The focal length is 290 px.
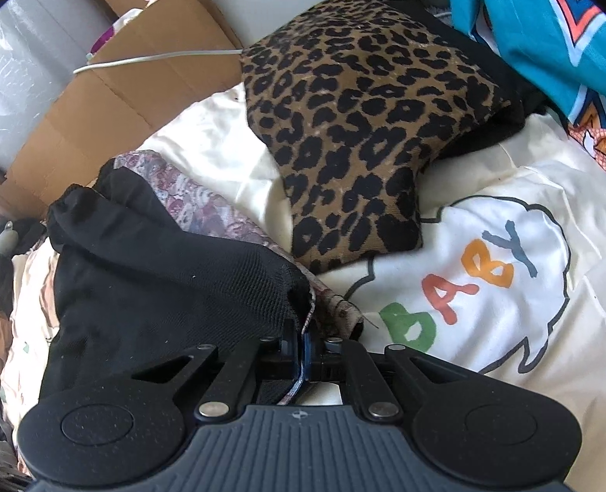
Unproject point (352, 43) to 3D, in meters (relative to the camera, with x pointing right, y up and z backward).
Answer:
(0.042, 0.172, -0.197)

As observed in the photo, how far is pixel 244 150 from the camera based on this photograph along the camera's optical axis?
0.959 ft

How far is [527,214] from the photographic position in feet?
0.500

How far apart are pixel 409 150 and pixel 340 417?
155 mm

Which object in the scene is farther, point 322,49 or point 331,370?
point 322,49

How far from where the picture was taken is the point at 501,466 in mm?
31

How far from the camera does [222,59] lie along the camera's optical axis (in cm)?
37.1

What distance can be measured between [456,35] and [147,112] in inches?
19.81

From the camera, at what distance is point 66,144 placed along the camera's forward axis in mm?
449

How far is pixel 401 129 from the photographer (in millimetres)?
170

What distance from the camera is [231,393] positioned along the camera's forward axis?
6.0 cm

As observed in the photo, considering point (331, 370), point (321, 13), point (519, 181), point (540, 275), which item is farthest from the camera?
point (321, 13)

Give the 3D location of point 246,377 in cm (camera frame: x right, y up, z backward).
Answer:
(-1.5, -3.4, -6.9)

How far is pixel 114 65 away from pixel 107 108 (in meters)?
0.102

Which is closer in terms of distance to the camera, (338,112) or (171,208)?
(338,112)

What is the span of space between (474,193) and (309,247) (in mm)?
128

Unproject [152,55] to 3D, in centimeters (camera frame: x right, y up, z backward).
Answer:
(-22.6, 29.3, -32.3)

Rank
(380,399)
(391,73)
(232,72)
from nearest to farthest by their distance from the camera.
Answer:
1. (380,399)
2. (391,73)
3. (232,72)

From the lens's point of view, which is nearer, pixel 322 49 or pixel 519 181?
pixel 519 181

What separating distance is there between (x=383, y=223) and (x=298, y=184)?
0.262 feet

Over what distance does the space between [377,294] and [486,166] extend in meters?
0.130

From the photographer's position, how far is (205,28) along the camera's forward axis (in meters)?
0.315

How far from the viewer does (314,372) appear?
3.60 inches
